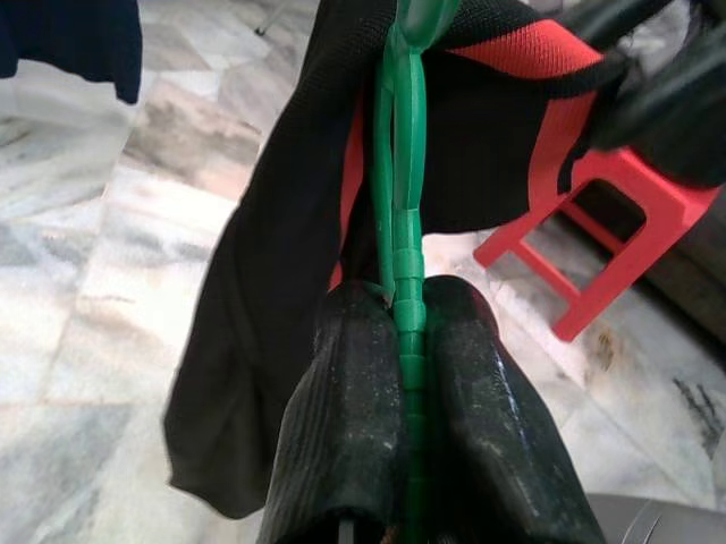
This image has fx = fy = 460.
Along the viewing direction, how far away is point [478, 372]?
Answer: 6.2 centimeters
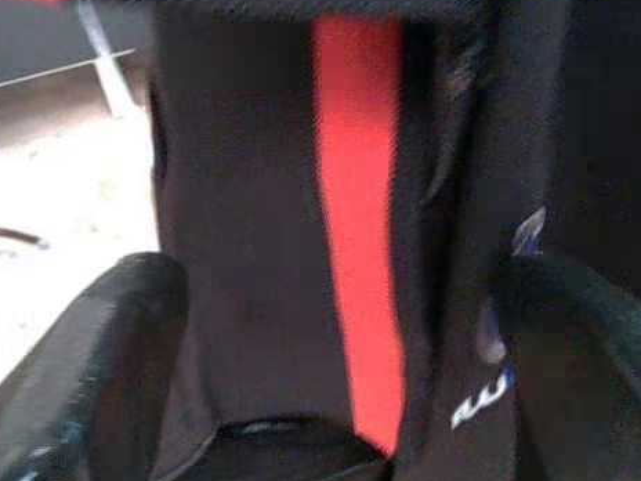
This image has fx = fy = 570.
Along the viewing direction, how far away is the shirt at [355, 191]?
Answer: 9.9 centimeters
